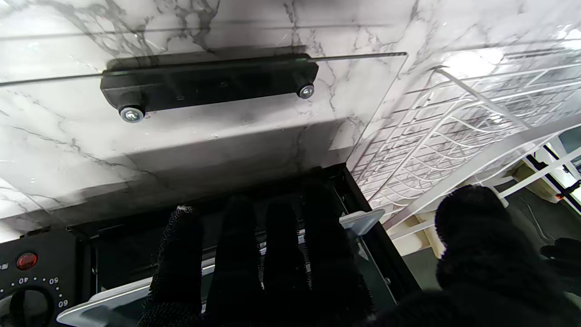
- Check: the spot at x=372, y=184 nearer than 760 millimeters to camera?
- yes
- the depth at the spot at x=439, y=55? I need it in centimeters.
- Maybe 22.9 centimeters.
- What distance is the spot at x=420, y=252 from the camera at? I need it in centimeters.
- Around 75.5 centimeters.
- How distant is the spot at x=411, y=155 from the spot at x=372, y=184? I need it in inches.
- Estimated: 4.2 inches.
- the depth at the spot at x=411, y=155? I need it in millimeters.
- 365 millimeters or so.
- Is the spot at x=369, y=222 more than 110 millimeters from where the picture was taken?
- yes
